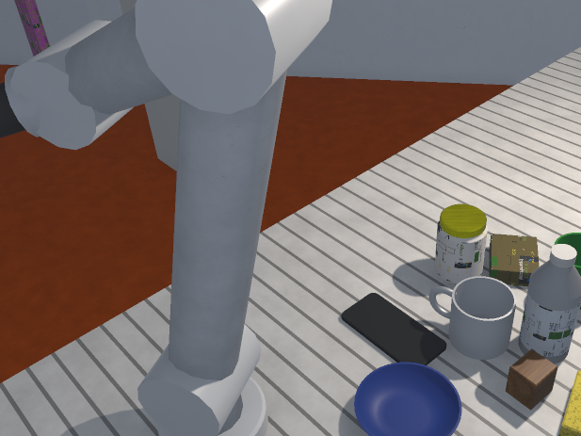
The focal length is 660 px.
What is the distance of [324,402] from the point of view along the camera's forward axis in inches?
33.61

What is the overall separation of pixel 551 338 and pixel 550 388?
2.46 inches

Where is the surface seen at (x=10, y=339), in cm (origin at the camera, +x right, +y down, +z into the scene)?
(-89.1, 38.8, 216.4)

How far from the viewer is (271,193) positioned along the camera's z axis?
268.4cm

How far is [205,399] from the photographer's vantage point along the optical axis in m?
0.708

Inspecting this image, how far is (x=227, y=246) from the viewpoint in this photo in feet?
1.908

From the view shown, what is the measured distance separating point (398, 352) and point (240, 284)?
350 mm

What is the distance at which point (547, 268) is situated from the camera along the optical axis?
805mm

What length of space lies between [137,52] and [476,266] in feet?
2.075

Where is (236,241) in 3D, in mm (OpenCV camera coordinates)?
(-47, 21, 582)

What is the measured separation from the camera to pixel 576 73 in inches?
59.71

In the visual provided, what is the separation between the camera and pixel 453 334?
0.896m

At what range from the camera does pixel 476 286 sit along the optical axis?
2.991 feet

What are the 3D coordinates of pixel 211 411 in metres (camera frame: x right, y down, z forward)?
(-0.084, 0.207, 0.712)

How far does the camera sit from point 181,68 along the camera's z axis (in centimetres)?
45.3

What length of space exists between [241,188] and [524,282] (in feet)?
1.975

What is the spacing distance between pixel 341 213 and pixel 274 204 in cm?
146.1

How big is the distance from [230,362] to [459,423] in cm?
28.7
